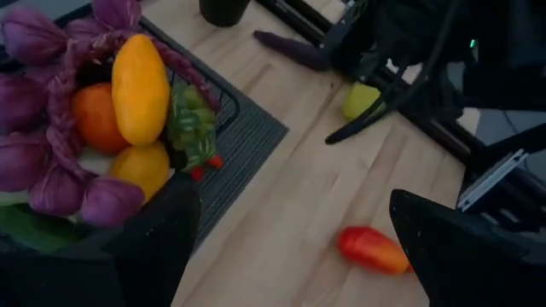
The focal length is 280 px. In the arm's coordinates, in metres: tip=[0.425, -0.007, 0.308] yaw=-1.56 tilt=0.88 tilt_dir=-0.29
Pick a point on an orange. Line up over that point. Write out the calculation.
Orange: pixel (94, 112)
Where the gripper would land: (204, 270)
Gap right in the picture ~ -0.141 m
Gap up in the picture ~ 0.132 m
Picture right, in the arm's axes = (cos(yaw), sin(yaw)) = (cos(-1.56), sin(-1.56)) = (0.011, -1.000)
Picture up, in the arm's axes = (-sin(yaw), cos(yaw)) = (1.000, 0.011)
Move = gap right * picture right + gap up * picture up = -0.141 * (0.011, -1.000) + 0.132 * (1.000, 0.011) = (0.130, 0.142) m
Goal = tip + move = (0.425, -0.007) + (0.130, 0.142) = (0.555, 0.135) m
Distance to move = sqrt(0.130**2 + 0.142**2) = 0.193 m
Lined up before moving (within 0.02 m)? 0.193 >= 0.02, so no
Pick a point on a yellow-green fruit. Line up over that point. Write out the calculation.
Yellow-green fruit: pixel (363, 95)
Where the gripper would land: (204, 270)
Gap right in the picture ~ 0.241 m
Gap up in the picture ~ 0.301 m
Picture right, in the arm's axes = (cos(yaw), sin(yaw)) = (cos(-1.56), sin(-1.56)) = (0.011, -1.000)
Picture up, in the arm's axes = (-sin(yaw), cos(yaw)) = (1.000, 0.011)
Move = gap right * picture right + gap up * picture up = 0.241 * (0.011, -1.000) + 0.301 * (1.000, 0.011) = (0.304, -0.238) m
Goal = tip + move = (0.425, -0.007) + (0.304, -0.238) = (0.729, -0.245) m
Distance to move = sqrt(0.304**2 + (-0.238)**2) = 0.386 m
Lined up before moving (within 0.02 m)? 0.386 >= 0.02, so no
